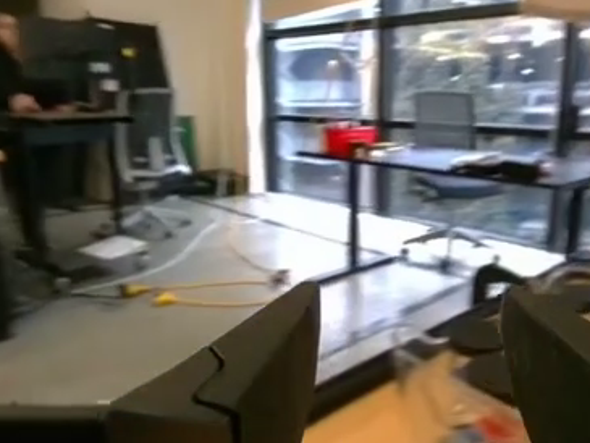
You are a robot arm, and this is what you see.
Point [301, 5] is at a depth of 4.8 meters.
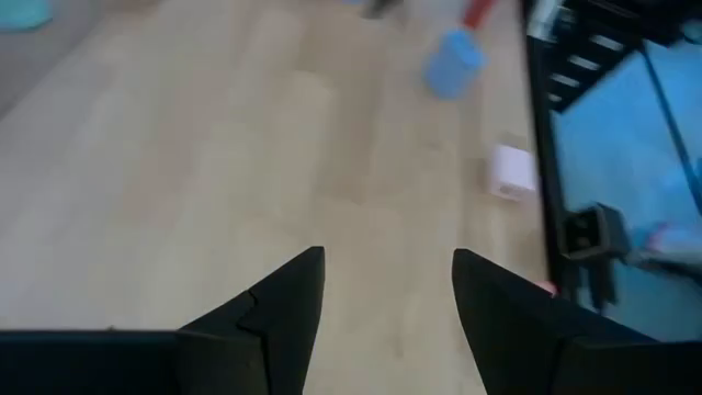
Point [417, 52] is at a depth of 0.4 meters.
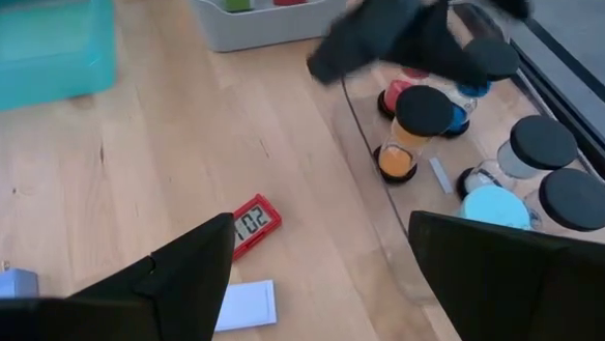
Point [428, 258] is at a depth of 0.1 meters.
